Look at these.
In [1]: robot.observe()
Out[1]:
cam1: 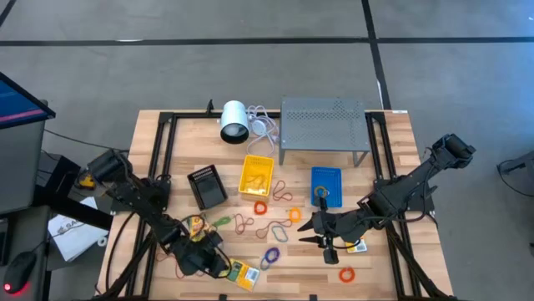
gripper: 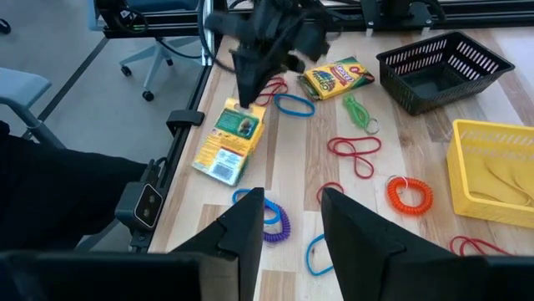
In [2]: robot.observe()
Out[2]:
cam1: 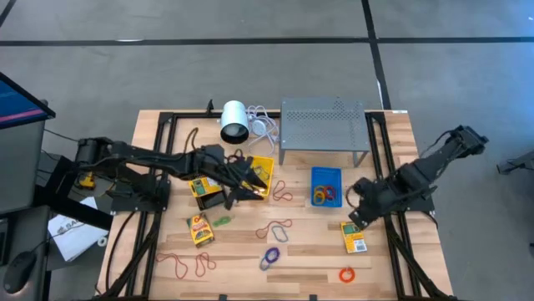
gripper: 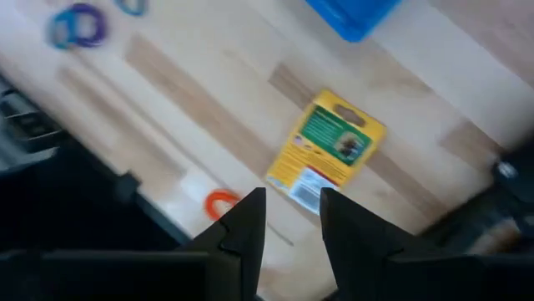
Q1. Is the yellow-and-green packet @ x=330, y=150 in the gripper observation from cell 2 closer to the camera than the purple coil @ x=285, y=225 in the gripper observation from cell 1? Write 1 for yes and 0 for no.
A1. 1

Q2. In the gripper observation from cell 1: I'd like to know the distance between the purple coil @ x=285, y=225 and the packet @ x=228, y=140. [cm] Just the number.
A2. 14.0

